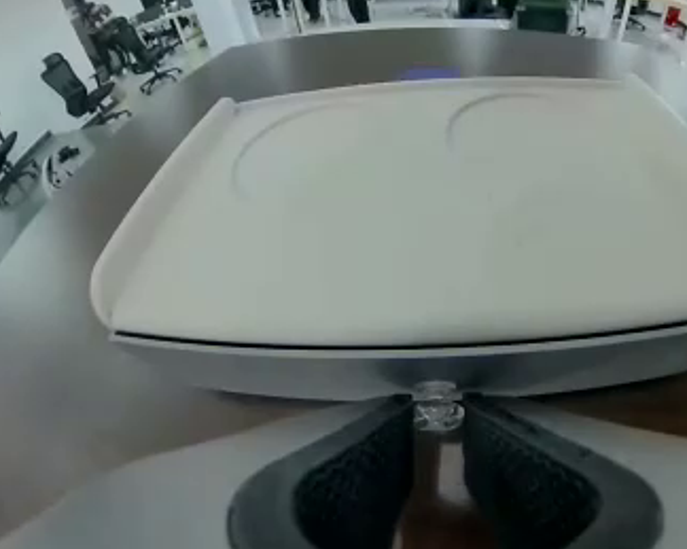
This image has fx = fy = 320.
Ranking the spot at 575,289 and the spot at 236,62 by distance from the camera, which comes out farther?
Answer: the spot at 236,62
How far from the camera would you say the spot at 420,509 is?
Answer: about 11.6 centimetres
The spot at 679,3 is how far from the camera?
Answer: about 167.8 centimetres
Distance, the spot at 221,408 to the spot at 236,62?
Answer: about 58.2 centimetres
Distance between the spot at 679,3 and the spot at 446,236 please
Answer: about 537.6 centimetres
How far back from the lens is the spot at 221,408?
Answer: about 16.5 centimetres
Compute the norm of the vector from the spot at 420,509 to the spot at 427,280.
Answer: about 9.7 centimetres
